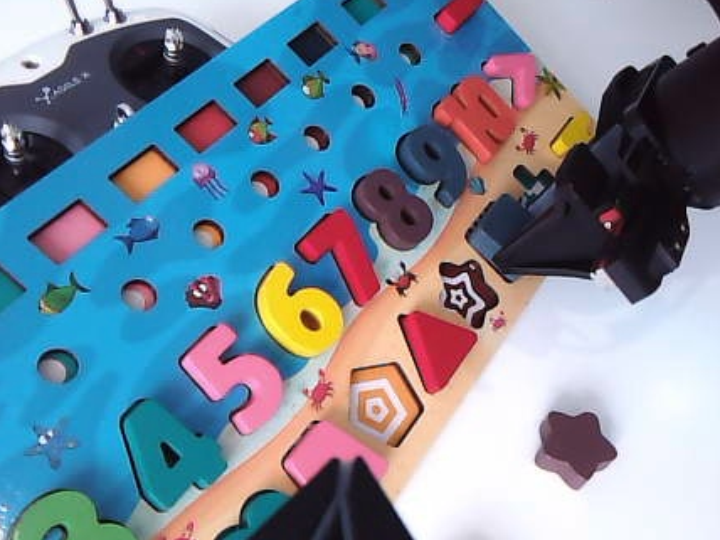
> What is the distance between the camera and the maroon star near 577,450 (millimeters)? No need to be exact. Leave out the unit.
326
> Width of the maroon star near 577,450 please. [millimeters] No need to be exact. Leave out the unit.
32
